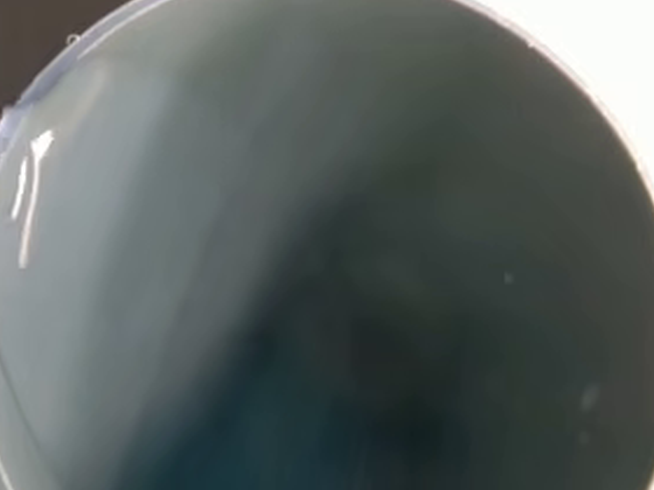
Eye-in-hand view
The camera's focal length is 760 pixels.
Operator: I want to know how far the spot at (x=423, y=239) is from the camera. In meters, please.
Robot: About 0.110 meters.
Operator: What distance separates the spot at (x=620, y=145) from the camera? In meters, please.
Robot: Close to 0.079 meters.
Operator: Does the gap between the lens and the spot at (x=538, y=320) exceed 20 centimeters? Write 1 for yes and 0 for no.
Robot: 0
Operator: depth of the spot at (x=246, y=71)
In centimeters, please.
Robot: The camera is 8.9 centimeters from the spot at (x=246, y=71).
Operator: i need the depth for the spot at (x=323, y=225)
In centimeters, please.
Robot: Its depth is about 11.4 centimeters.
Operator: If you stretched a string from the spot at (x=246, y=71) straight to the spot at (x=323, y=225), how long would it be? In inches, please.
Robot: They're about 1.2 inches apart.
